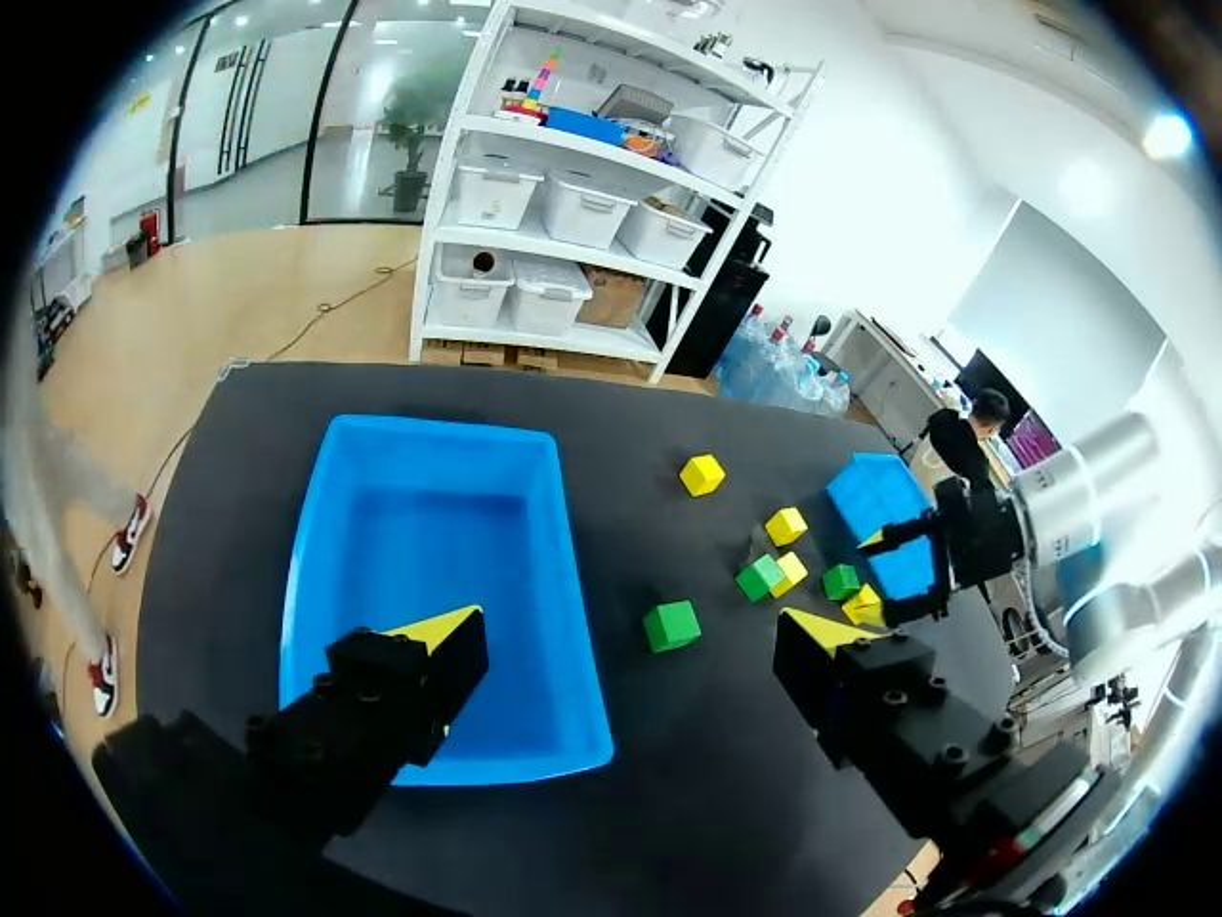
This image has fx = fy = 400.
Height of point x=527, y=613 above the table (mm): 0
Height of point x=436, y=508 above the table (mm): 0
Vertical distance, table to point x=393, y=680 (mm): 194
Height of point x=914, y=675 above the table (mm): 233
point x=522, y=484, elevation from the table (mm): 18
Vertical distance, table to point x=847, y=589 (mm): 26
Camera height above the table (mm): 276
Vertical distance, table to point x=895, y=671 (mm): 232
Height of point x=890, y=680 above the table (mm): 230
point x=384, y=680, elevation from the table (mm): 194
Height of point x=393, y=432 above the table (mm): 64
